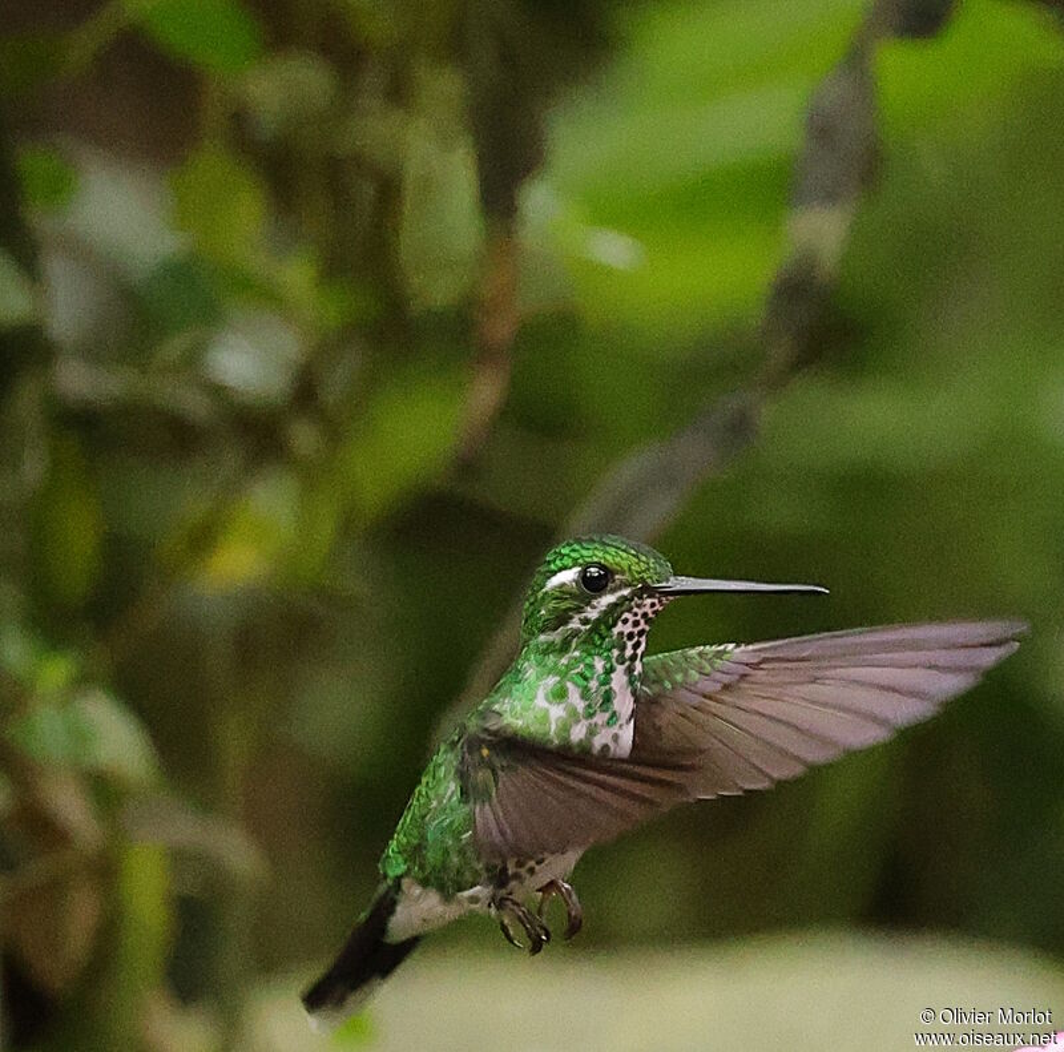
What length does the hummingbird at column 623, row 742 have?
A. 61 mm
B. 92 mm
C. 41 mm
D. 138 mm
B.
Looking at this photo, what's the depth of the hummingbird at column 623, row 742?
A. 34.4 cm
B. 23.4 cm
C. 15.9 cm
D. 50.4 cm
B.
